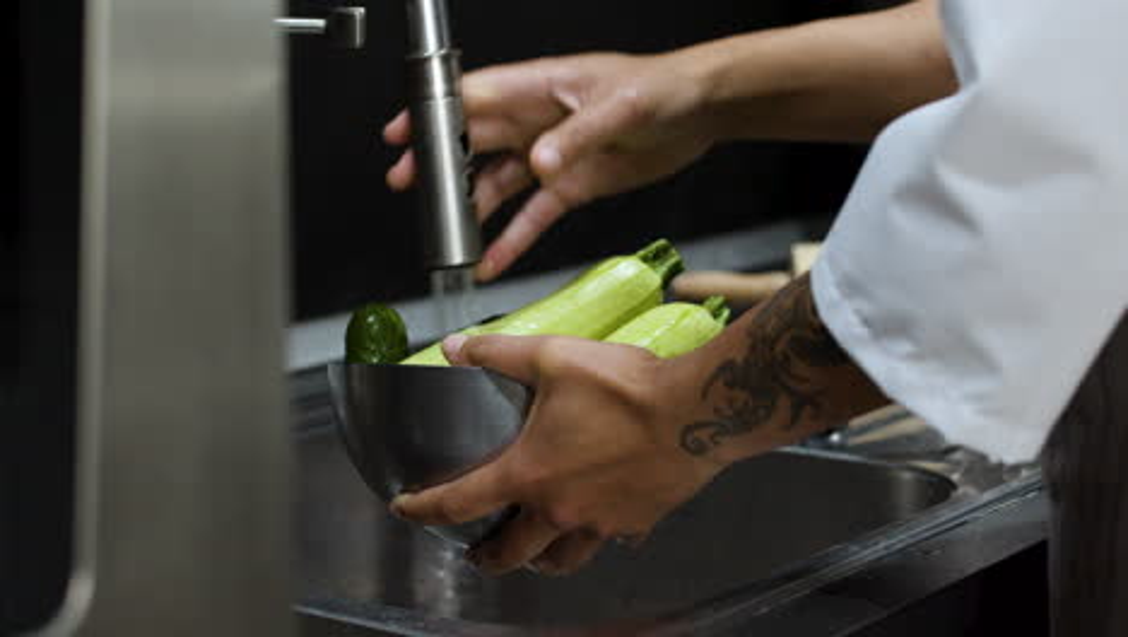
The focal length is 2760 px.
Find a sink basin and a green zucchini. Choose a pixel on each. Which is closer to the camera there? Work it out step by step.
Sink basin: pixel (620, 577), depth ≈ 164.9 cm
Green zucchini: pixel (586, 300), depth ≈ 139.7 cm
Comparison: 139.7 < 164.9
Closer to the camera: green zucchini
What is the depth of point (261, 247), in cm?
97.9
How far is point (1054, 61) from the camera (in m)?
1.103
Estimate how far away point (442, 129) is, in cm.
130.8
